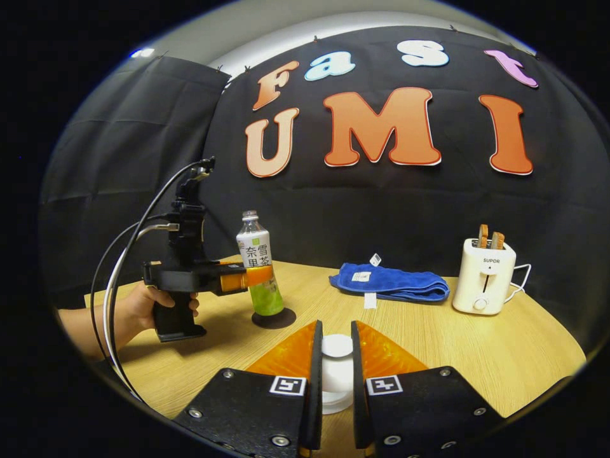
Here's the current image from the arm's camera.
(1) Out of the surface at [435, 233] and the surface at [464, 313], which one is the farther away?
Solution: Comparing how far the surface at [435, 233] and the surface at [464, 313] are from the camera, the farther is the surface at [435, 233].
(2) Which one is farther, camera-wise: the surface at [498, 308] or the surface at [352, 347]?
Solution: Of the two, the surface at [498, 308] and the surface at [352, 347], the farther is the surface at [498, 308].
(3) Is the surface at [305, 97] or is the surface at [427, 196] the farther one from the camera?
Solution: Between the surface at [305, 97] and the surface at [427, 196], the more distant from the lens is the surface at [305, 97].
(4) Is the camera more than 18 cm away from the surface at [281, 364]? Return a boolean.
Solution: False
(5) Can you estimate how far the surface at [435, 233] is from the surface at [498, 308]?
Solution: The distance of the surface at [498, 308] from the surface at [435, 233] is about 31.1 cm.
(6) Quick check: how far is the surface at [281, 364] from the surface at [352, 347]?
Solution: The surface at [352, 347] lies at a distance from the surface at [281, 364] of about 4.6 cm.
